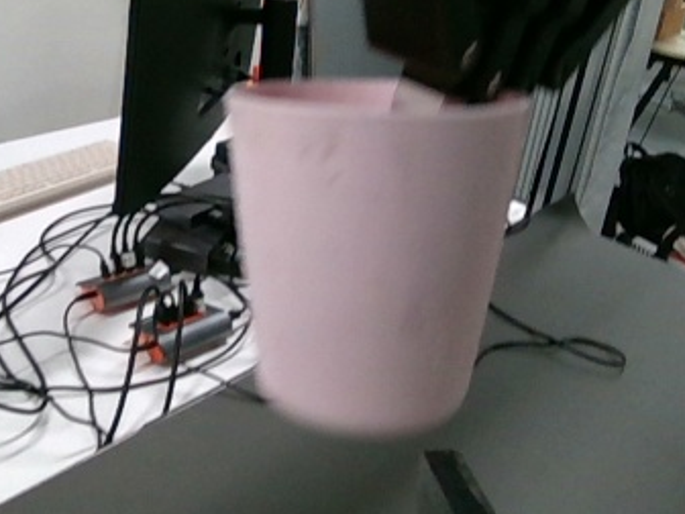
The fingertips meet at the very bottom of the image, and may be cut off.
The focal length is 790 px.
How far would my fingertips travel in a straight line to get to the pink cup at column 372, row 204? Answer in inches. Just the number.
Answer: 3.8
